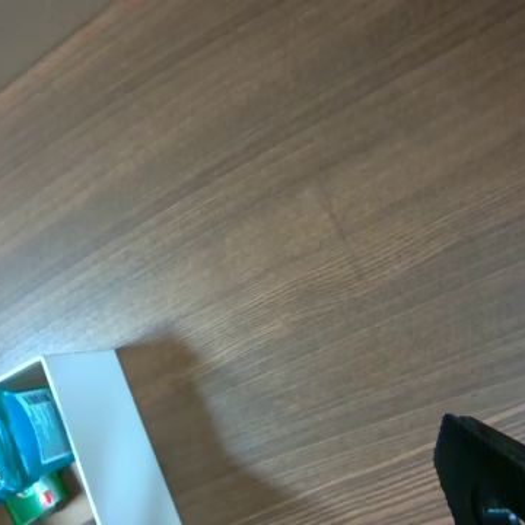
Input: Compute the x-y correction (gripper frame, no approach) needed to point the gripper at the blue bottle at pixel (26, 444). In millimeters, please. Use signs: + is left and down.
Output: 142, 191
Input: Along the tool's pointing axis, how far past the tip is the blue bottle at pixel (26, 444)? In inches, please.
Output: 7
